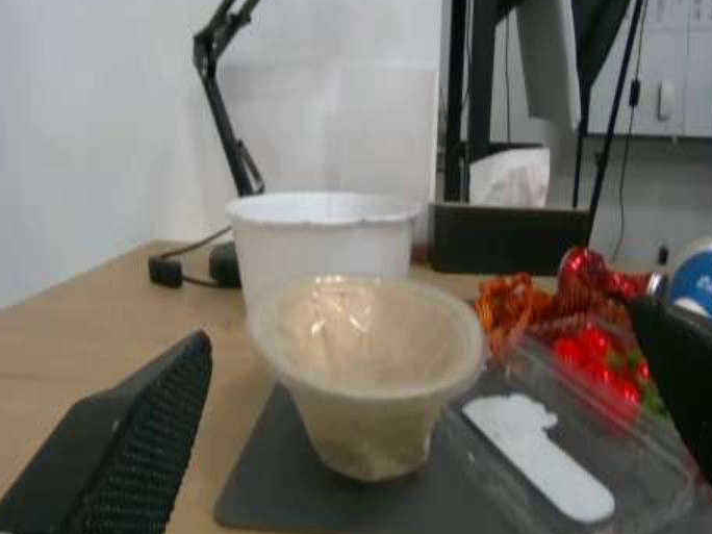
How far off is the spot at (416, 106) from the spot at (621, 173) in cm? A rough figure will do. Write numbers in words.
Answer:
two hundred fifty-one centimetres
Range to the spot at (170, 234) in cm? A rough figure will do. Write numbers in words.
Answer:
ninety centimetres
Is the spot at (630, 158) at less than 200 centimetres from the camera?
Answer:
no
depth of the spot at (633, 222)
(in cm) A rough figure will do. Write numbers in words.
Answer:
two hundred ninety centimetres
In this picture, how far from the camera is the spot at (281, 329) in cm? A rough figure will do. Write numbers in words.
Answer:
thirty-five centimetres
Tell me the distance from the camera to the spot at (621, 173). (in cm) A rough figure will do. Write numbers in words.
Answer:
two hundred eighty-three centimetres
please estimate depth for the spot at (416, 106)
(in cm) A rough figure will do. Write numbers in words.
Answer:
seventy-seven centimetres
